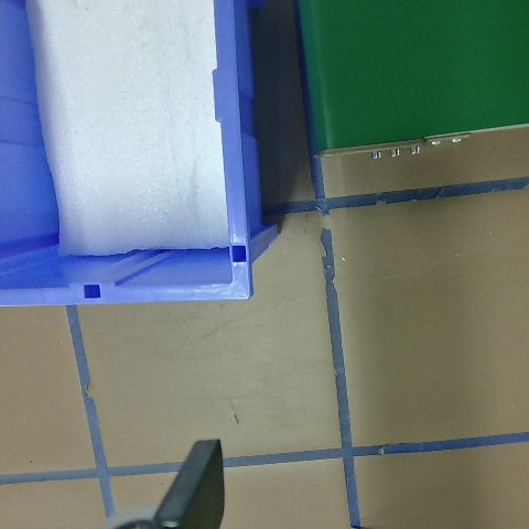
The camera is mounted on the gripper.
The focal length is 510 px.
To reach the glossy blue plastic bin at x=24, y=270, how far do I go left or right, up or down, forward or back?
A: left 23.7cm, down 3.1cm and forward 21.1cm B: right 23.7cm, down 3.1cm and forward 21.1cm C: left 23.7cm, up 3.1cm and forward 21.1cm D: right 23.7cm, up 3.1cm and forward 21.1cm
C
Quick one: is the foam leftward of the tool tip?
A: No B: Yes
B
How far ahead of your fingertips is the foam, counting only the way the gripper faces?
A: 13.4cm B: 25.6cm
B
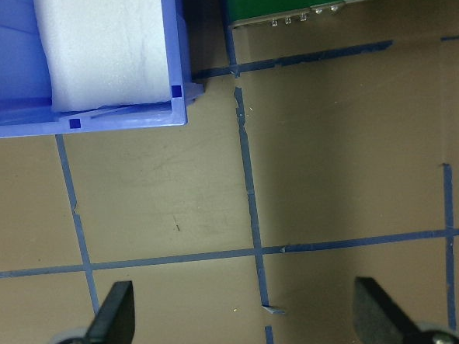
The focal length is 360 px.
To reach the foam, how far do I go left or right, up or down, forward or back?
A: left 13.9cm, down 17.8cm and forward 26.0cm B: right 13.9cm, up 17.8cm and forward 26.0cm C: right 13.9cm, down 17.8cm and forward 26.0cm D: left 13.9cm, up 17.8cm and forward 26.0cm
D
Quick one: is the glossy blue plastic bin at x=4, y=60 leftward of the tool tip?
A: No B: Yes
B
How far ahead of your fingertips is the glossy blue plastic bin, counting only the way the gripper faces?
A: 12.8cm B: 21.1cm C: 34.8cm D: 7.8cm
B
